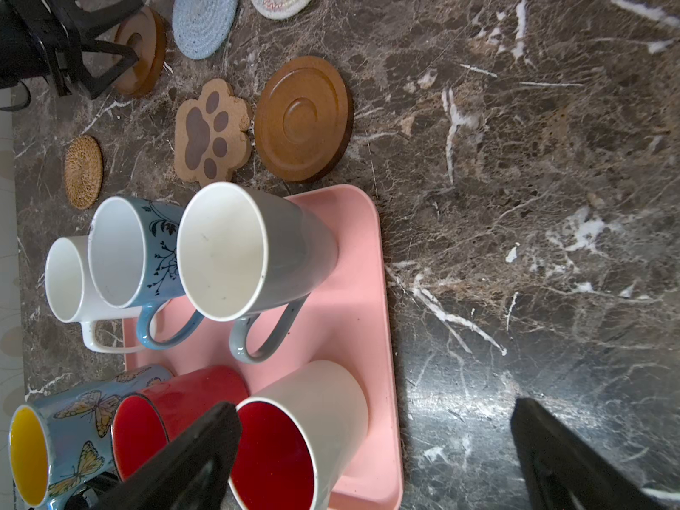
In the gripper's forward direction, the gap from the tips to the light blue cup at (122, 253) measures 0.166 metres.
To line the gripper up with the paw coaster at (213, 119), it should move 0.179 metres left and 0.068 metres up.
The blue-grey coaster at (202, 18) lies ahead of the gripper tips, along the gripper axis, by 0.349 metres.
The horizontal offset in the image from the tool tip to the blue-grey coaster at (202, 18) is 0.195 metres left.
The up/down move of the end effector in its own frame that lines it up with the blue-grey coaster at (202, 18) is 0.165 metres up.
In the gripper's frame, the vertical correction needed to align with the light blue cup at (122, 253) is 0.027 metres down.
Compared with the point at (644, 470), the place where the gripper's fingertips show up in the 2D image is higher.
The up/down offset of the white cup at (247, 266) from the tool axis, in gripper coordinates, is 0.025 metres down.
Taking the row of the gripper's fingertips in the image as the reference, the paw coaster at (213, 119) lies above it.
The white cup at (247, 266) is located 0.174 metres from the end effector's fingertips.
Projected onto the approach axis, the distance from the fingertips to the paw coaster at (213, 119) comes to 0.292 metres.
